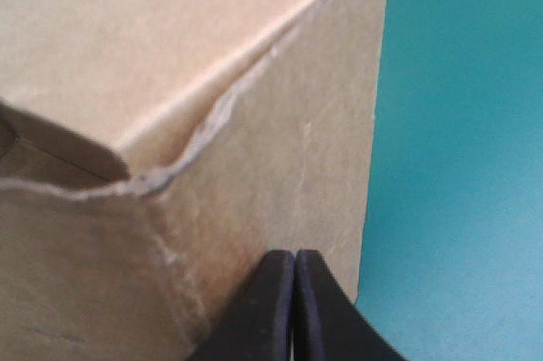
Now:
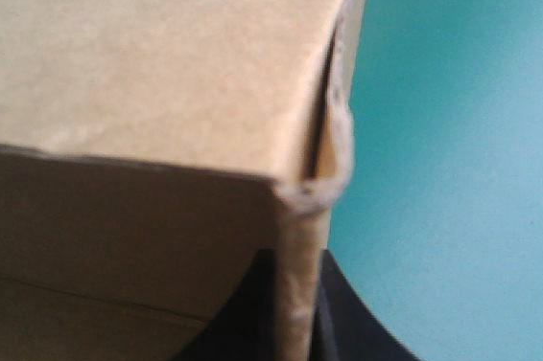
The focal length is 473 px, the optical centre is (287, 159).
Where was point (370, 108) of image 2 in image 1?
[429, 56]
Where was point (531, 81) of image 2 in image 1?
out of view
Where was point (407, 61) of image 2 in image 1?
[481, 5]
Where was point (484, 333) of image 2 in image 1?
[498, 288]
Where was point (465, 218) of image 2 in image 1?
[506, 175]
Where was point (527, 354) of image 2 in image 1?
[539, 314]
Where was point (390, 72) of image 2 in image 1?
[460, 17]
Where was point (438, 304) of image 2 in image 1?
[456, 255]
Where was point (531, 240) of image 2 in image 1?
out of view
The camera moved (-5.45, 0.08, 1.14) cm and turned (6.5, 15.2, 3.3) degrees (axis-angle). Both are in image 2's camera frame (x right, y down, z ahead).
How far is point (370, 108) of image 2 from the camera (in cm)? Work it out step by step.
In image 1: (429, 56)
Lens distortion: small
With the camera's turn undone = (429, 56) rotated by (-6.5, -15.2, -3.3) degrees = (294, 110)
Shift in x = 294 − 370 = -76 px
Pixels from centre = 294 − 287 = 7 px
Depth = (focal length × move right − pixels from centre × move ahead) / shift = (473 × (-5.45) − 7 × 1.14) / (-76) = (-2577.85 − 7.98) / (-76) = -2585.83 / (-76) = 34.0 cm
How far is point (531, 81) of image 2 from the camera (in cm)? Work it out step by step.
In image 1: out of view, so can't triangulate
Estimated depth ≈ 35.0 cm
